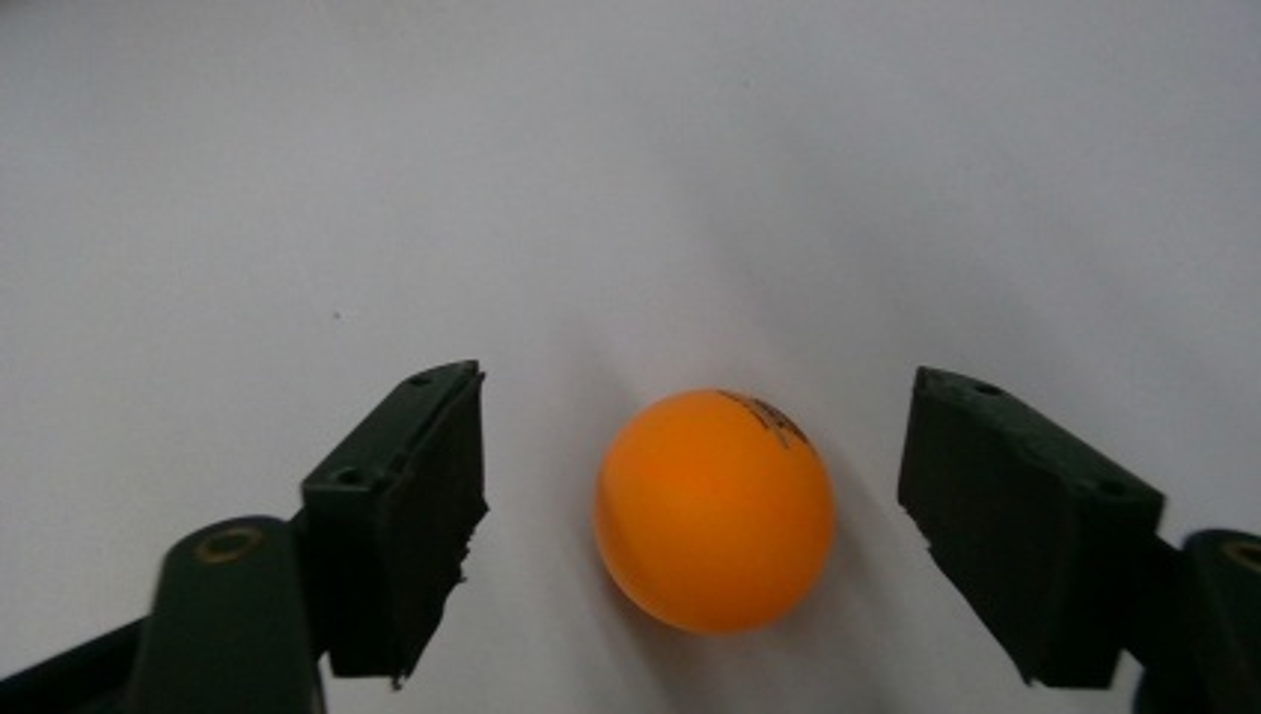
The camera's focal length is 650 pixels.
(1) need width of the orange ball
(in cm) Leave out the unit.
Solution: 3.8
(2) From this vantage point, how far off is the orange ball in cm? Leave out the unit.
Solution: 9.4
